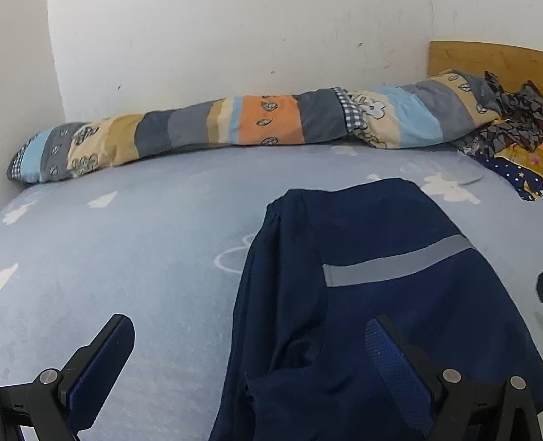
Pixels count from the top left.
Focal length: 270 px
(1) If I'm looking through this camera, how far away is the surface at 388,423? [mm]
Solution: 127
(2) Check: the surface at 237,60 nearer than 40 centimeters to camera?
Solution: nope
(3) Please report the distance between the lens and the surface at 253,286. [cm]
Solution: 22.8
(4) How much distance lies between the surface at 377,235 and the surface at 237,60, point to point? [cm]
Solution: 111.8
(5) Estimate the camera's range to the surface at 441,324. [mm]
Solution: 178
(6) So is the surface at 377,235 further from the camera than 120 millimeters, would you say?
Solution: yep
